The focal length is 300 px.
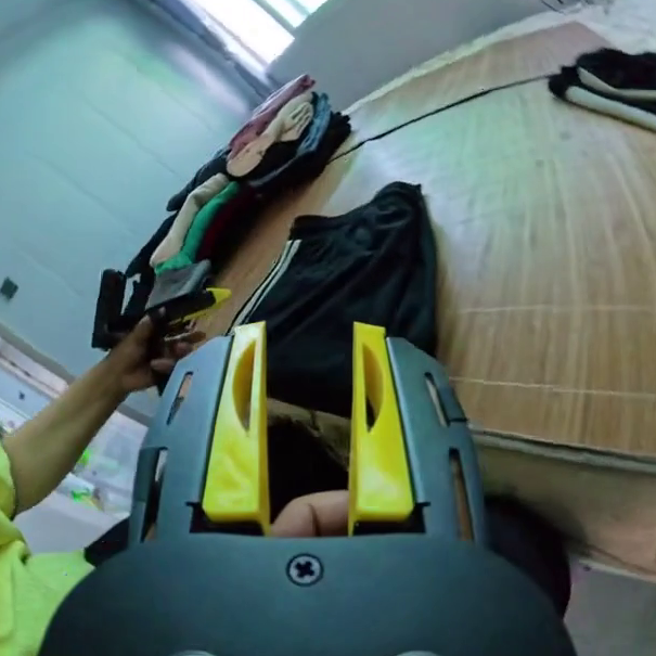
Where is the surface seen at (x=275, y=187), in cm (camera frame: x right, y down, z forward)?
(-18.2, -50.7, 101.6)

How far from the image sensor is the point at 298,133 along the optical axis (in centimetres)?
86.8

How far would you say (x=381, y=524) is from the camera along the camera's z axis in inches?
2.33

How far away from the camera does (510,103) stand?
444 mm

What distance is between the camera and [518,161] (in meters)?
0.338

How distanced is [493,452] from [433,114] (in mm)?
786

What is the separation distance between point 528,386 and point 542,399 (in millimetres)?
15

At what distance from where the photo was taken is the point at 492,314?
24.2 cm

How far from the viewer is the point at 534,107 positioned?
38.6cm

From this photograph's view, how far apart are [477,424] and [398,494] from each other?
166 mm

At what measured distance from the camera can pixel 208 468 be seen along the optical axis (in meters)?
0.065

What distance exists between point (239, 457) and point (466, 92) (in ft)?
2.973

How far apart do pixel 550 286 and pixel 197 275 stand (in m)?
0.886

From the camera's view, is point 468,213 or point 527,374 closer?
point 527,374

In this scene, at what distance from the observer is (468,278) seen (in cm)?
28.5

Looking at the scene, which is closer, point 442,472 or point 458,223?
point 442,472

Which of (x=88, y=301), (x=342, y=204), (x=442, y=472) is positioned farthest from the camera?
(x=88, y=301)

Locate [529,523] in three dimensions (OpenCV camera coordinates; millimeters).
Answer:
(139, 129, 153)

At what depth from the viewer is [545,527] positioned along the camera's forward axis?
148 mm

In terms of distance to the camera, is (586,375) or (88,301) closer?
(586,375)

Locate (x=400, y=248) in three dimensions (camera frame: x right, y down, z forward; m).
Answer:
(0.082, -0.089, 0.331)

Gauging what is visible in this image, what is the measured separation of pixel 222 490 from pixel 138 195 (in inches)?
94.80

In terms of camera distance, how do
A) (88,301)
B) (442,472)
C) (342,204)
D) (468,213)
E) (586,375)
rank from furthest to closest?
(88,301), (342,204), (468,213), (586,375), (442,472)
